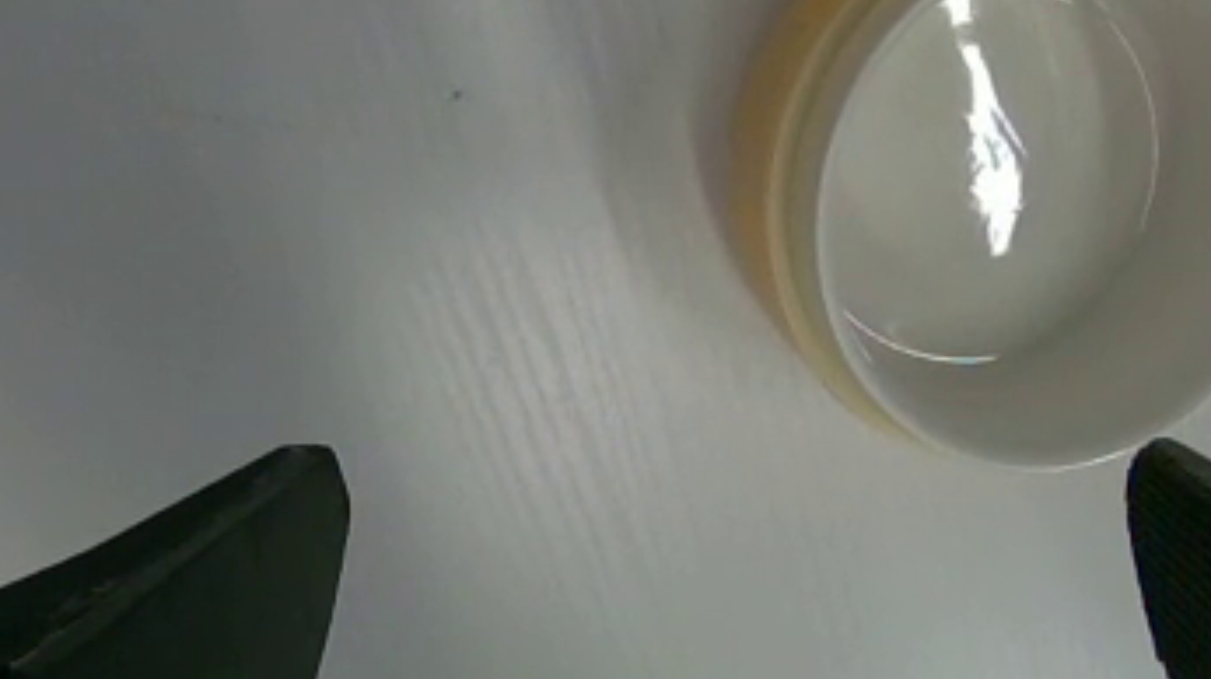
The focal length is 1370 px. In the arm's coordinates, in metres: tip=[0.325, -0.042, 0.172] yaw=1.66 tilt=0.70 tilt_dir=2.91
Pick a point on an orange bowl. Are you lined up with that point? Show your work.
Orange bowl: at (785, 127)
Where the gripper would land, going straight down: (550, 244)
Error right in the picture ≈ 0.042 m
Error up in the picture ≈ 0.026 m
Picture right, in the arm's axes = (cos(yaw), sin(yaw)) = (cos(1.66), sin(1.66)) = (-0.089, 0.996)
Picture up, in the arm's axes = (-sin(yaw), cos(yaw)) = (-0.996, -0.089)
Move = error right × picture right + error up × picture up = 0.042 × (-0.089, 0.996) + 0.026 × (-0.996, -0.089) = (-0.030, 0.040) m
New position = tip + move = (0.325, -0.042) + (-0.030, 0.040) = (0.295, -0.002) m
Length of the move = √((-0.030)² + 0.040²) = 0.050 m
Lined up (within 0.02 m)? 0.050 ≥ 0.02, so no
